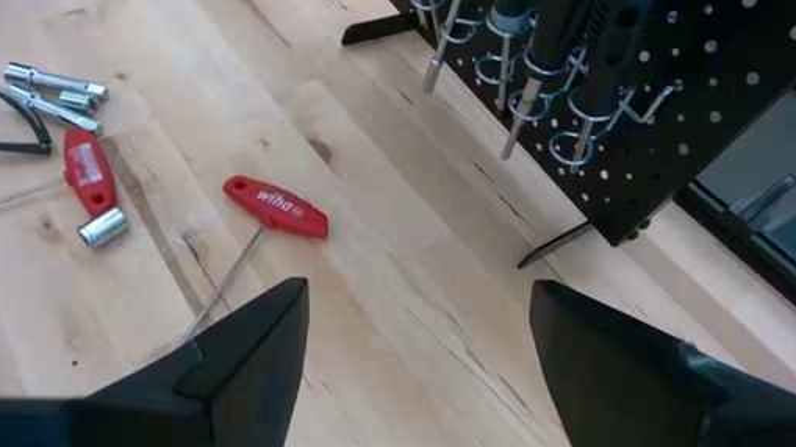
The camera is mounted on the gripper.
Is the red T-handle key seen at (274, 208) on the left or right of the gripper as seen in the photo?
left

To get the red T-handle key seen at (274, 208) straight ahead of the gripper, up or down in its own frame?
down

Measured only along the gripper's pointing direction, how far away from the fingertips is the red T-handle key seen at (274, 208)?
approximately 21 cm

